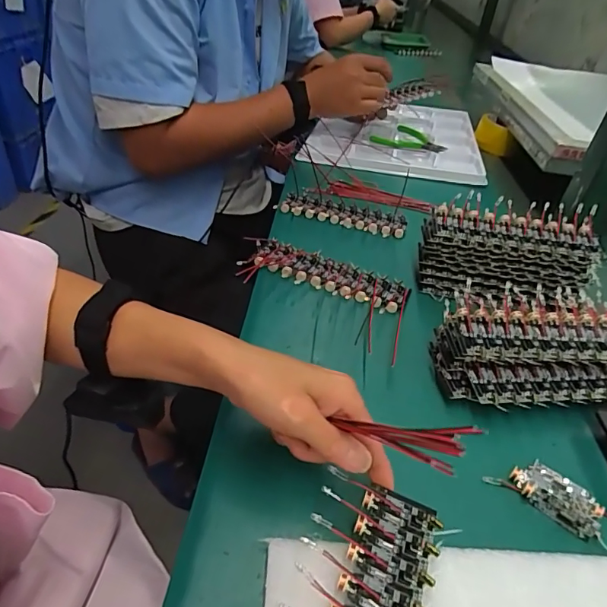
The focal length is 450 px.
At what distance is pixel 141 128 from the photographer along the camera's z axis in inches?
24.45

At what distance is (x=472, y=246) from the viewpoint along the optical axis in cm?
42.9

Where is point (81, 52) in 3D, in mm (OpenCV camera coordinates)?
(-320, -362, 645)

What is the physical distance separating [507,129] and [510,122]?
0.015 m

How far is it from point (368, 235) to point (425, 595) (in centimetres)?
37.4

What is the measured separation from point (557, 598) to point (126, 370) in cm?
29.2

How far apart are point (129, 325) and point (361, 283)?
23.1cm

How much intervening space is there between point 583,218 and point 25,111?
214.9cm

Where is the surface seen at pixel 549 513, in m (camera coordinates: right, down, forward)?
(0.156, 0.133, 0.283)

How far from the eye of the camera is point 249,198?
0.831m

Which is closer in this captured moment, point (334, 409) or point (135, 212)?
point (334, 409)

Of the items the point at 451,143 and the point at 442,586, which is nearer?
the point at 442,586

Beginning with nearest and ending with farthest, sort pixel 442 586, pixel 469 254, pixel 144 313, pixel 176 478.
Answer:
pixel 442 586, pixel 144 313, pixel 469 254, pixel 176 478

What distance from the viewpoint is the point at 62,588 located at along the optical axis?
324 mm

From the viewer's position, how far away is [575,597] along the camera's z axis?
23.8 cm

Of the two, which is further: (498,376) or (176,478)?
(176,478)

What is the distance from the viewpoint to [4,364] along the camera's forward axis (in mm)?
253

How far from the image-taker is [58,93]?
0.707 m

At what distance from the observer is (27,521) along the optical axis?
0.257 metres

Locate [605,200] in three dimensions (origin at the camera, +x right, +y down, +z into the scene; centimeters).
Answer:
(30.2, -10.3, 44.8)

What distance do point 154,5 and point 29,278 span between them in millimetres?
437

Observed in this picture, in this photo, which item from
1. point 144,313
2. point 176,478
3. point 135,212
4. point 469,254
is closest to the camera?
point 144,313

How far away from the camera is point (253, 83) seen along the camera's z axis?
0.762m
